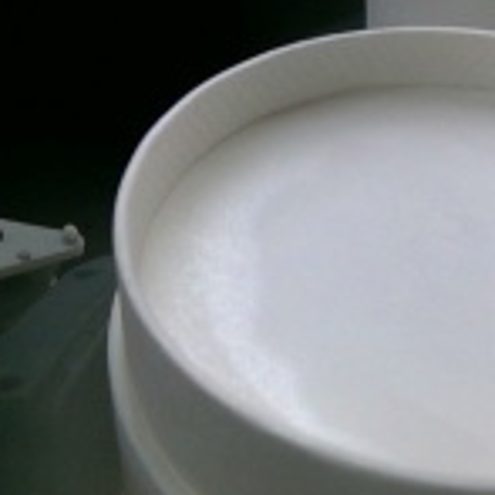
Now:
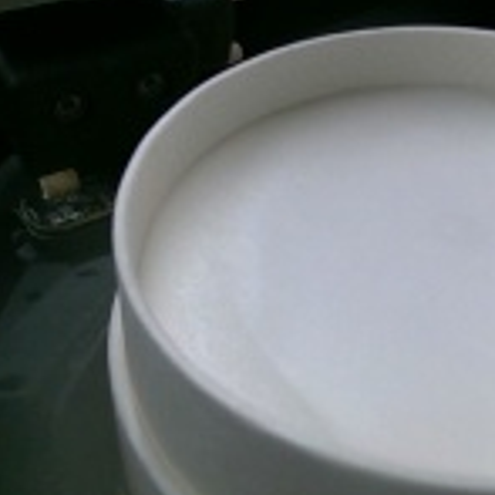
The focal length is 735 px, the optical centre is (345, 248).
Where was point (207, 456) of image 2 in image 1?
on the gripper
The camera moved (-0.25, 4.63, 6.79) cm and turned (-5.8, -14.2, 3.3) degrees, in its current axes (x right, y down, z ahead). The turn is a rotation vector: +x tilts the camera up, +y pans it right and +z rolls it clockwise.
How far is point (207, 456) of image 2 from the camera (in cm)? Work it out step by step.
Match in image 1: it moves with the camera, so can't triangulate
Estimated depth ≈ 6.0 cm
